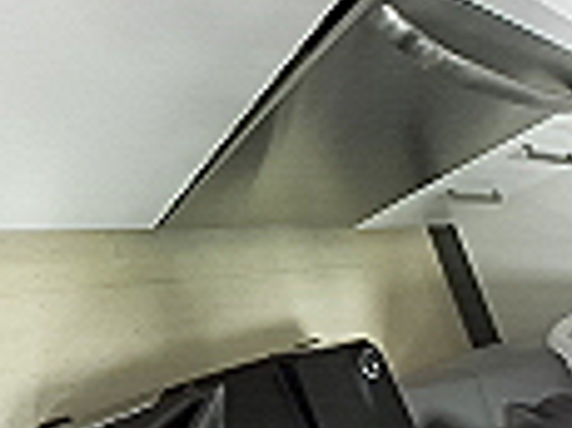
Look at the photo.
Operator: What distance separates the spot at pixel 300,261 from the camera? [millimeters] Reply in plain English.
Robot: The distance between the camera and the spot at pixel 300,261 comes out to 1321 mm.
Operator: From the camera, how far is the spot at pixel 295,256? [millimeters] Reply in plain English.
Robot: The distance between the lens and the spot at pixel 295,256 is 1319 mm.
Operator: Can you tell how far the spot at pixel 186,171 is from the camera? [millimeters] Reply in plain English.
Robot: Relative to the camera, the spot at pixel 186,171 sits at a depth of 810 mm.
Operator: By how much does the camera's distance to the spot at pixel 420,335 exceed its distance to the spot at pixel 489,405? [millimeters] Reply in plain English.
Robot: The difference in camera distance, the spot at pixel 420,335 minus the spot at pixel 489,405, is 470 mm.
